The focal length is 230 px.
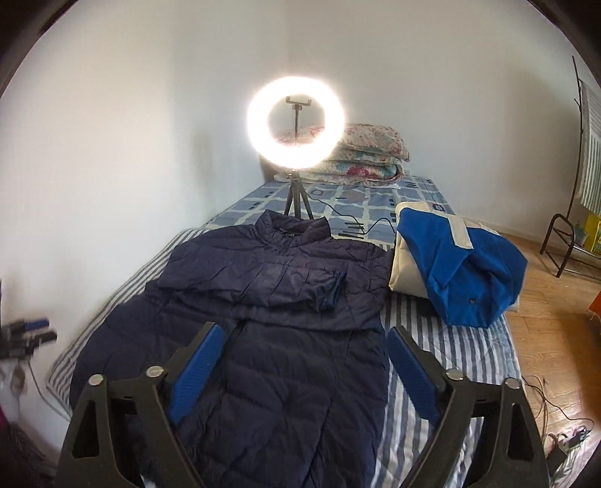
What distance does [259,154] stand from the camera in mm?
1165

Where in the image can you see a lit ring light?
(296, 124)

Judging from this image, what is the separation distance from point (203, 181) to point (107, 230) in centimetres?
44.0

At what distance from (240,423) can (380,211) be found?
2.793 feet

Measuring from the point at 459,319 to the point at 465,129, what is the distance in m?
1.45

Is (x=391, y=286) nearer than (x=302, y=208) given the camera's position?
Yes

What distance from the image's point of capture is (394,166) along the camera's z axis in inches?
41.21

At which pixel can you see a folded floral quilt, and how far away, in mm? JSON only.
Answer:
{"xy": [368, 154], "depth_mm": 1044}

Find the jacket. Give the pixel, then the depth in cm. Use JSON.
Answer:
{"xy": [263, 338], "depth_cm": 37.9}

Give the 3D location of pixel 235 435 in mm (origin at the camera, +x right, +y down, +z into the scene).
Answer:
(-87, 235, 236)

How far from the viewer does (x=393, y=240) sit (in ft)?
2.23

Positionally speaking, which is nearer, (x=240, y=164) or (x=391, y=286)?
(x=391, y=286)

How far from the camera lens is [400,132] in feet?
4.11

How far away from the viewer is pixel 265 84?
3.360ft

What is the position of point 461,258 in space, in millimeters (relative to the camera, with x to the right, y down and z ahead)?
(323, -3, 384)

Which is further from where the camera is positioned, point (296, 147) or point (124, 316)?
point (296, 147)

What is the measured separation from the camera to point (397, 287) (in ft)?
1.33

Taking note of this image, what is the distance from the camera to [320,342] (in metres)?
0.37

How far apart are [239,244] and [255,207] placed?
36.0cm

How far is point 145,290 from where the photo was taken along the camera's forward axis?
486 millimetres
